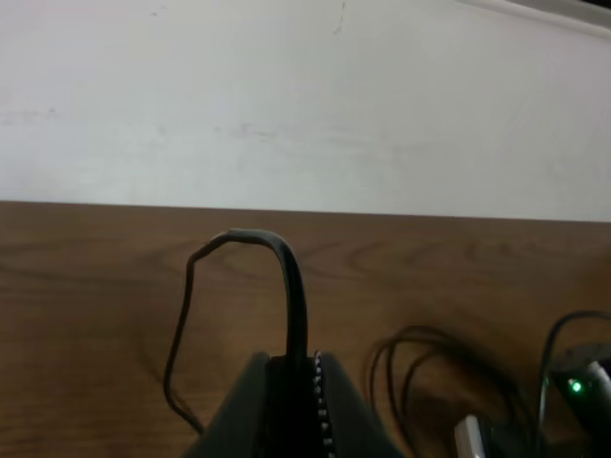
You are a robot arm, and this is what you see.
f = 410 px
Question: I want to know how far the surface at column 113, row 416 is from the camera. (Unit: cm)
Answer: 40.7 cm.

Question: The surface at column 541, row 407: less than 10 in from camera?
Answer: No.

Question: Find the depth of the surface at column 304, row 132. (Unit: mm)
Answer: 580 mm.

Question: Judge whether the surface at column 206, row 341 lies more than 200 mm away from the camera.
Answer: Yes.

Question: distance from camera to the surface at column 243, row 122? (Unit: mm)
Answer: 544 mm.

